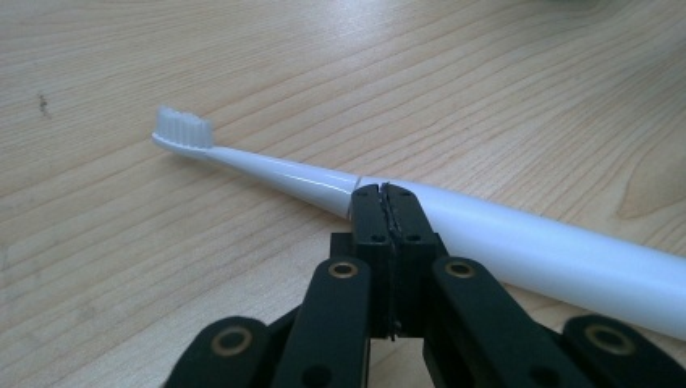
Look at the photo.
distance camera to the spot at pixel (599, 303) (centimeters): 11
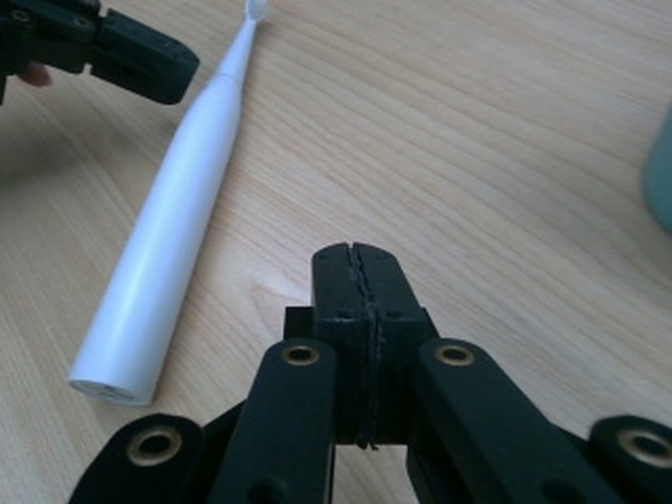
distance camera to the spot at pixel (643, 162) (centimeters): 18
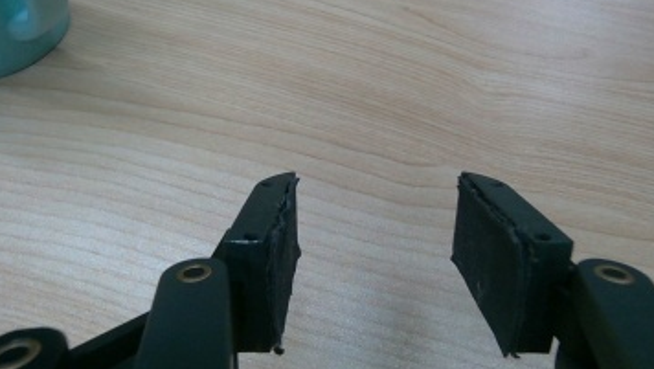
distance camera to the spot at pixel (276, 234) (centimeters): 8
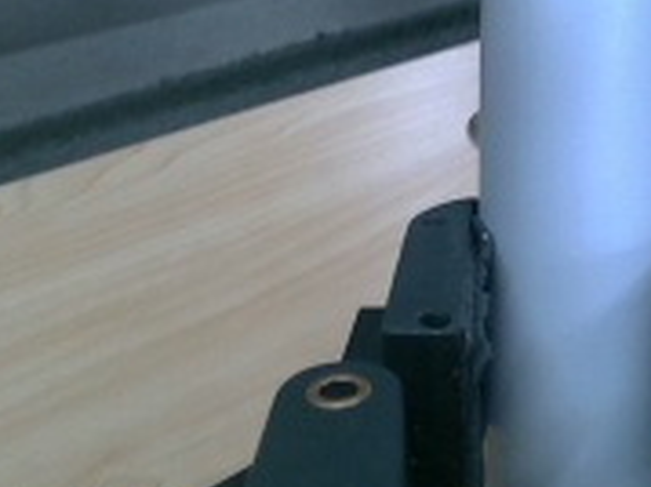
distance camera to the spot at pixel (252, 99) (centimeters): 144
